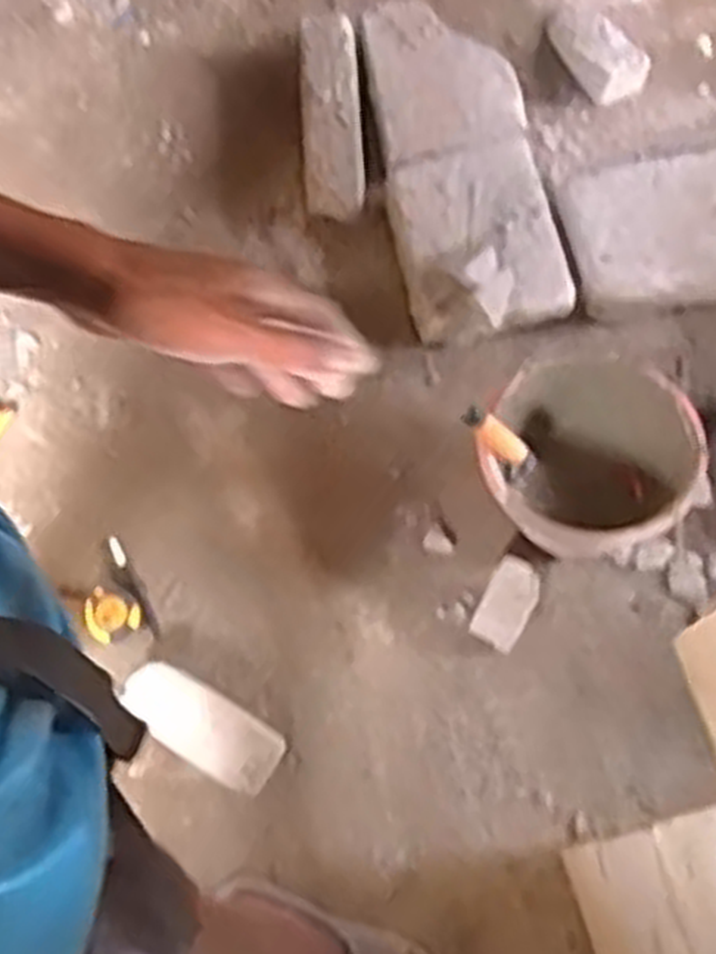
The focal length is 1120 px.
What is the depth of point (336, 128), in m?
1.568
